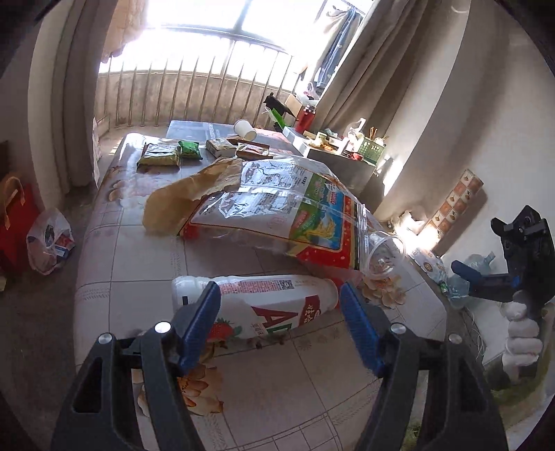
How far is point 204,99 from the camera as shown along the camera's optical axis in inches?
65.34

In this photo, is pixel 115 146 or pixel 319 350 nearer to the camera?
pixel 319 350

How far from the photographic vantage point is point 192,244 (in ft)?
0.90

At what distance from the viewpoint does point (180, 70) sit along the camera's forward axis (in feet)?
4.45

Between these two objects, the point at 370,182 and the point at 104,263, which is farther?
the point at 370,182

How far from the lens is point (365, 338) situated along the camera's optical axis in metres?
0.08

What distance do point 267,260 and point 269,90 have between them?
2.10 meters

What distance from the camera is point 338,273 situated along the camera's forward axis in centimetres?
26.9

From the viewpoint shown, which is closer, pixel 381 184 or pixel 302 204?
pixel 302 204

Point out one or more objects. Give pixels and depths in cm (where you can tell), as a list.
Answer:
- small carton [221, 147]: 47.3 cm
- plastic shopping bag [51, 239]
- clear plastic cup [385, 253]
- white plastic bottle [256, 298]: 18.3 cm
- big clear printed bag [295, 211]
- white paper cup [245, 128]: 72.7 cm

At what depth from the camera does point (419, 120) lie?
990 mm

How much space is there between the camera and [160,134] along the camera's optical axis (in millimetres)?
1533

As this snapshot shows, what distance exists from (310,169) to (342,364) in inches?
11.13

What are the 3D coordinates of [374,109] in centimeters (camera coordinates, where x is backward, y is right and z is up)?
(-123.2, 69.5, 89.5)

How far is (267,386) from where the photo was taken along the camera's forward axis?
0.17 meters

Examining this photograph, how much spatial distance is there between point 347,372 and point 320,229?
0.17m

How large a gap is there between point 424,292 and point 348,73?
4.187 ft

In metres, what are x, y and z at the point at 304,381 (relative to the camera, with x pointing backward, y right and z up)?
(-0.187, 0.029, -0.157)
